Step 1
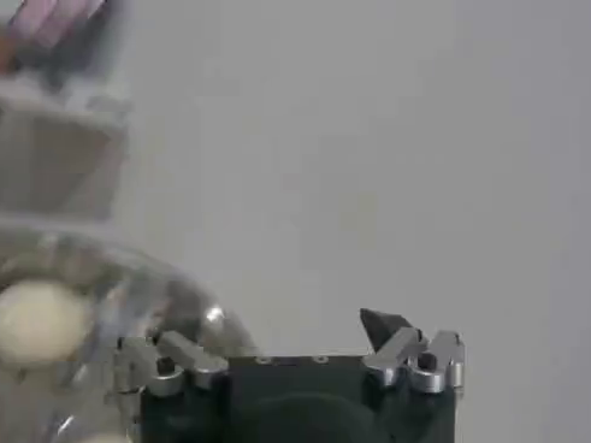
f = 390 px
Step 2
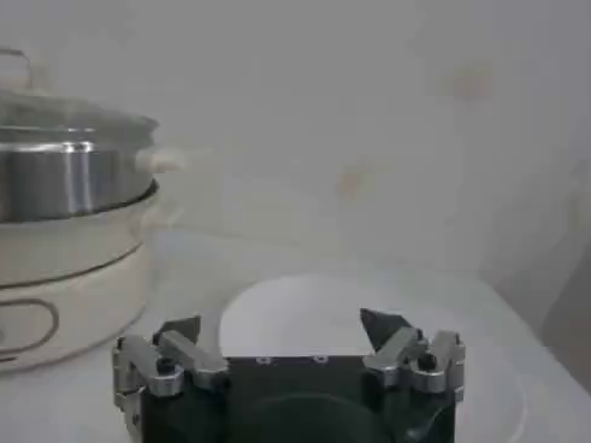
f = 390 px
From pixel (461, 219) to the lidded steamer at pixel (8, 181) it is 66.0 cm.
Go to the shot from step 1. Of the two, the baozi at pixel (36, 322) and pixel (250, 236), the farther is pixel (250, 236).
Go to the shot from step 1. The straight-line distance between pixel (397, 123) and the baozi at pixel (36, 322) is 43.5 cm.
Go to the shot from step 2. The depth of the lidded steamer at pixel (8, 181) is 28.1 cm.
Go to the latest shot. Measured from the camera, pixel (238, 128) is 67.9 cm away.
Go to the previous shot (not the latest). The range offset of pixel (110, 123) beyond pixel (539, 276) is 39.7 cm.
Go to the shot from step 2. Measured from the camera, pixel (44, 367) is 35.5 cm away.
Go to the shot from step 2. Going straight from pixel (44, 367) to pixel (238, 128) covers 46.6 cm.
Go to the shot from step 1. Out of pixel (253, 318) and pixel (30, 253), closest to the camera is pixel (30, 253).
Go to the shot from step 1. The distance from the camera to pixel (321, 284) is 54.1 cm.
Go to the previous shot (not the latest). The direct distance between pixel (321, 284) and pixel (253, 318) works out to 13.1 cm.
